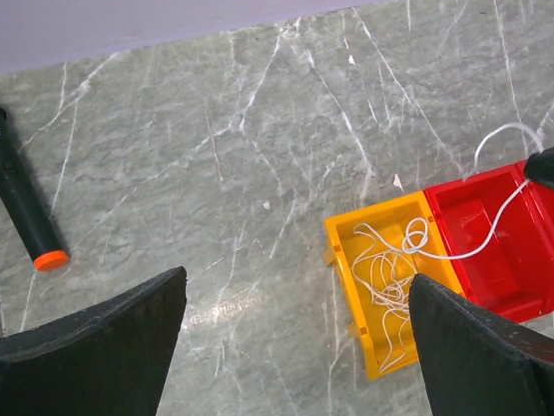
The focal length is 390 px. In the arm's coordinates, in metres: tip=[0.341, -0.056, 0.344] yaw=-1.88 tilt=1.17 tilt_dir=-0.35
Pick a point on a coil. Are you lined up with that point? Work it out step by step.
Coil: at (389, 279)
Spot straight below the gripper: (283, 326)
Offset right in the image ≈ 0.130 m
Offset up in the image ≈ 0.059 m
Image right, in the arm's axes = (cos(yaw), sin(yaw)) = (cos(-1.88), sin(-1.88)) = (-0.304, -0.953)
Image up, in the arm's axes = (-sin(yaw), cos(yaw)) = (0.953, -0.304)
Move = offset right * image right + offset up * image up = 0.130 * (-0.304, -0.953) + 0.059 * (0.953, -0.304) = (0.017, -0.142) m
New position = tip + move = (0.341, -0.056) + (0.017, -0.142) = (0.358, -0.198) m
Length of the move = sqrt(0.017^2 + (-0.142)^2) = 0.143 m
Lined up (within 0.02 m)? 0.143 >= 0.02, so no
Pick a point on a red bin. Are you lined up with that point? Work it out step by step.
Red bin: at (494, 279)
Spot straight below the gripper: (283, 326)
Offset right in the image ≈ 0.269 m
Offset up in the image ≈ 0.063 m
Image right, in the arm's axes = (cos(yaw), sin(yaw)) = (cos(-1.88), sin(-1.88)) = (-0.304, -0.953)
Image up, in the arm's axes = (-sin(yaw), cos(yaw)) = (0.953, -0.304)
Move = offset right * image right + offset up * image up = 0.269 * (-0.304, -0.953) + 0.063 * (0.953, -0.304) = (-0.022, -0.276) m
New position = tip + move = (0.341, -0.056) + (-0.022, -0.276) = (0.319, -0.332) m
Length of the move = sqrt((-0.022)^2 + (-0.276)^2) = 0.277 m
Lined up (within 0.02 m)? 0.277 >= 0.02, so no
